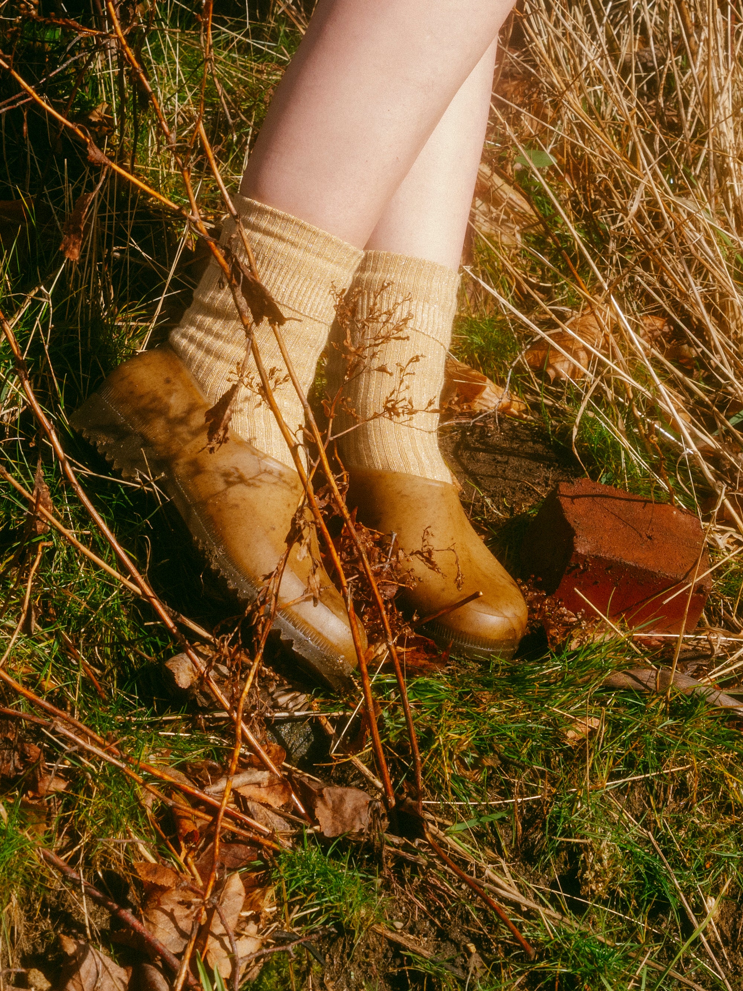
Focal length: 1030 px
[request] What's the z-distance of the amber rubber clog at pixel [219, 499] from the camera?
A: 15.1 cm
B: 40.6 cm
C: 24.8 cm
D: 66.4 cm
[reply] D
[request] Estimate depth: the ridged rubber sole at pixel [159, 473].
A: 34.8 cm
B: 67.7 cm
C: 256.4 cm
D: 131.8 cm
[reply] B
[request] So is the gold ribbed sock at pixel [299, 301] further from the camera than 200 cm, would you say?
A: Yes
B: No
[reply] B
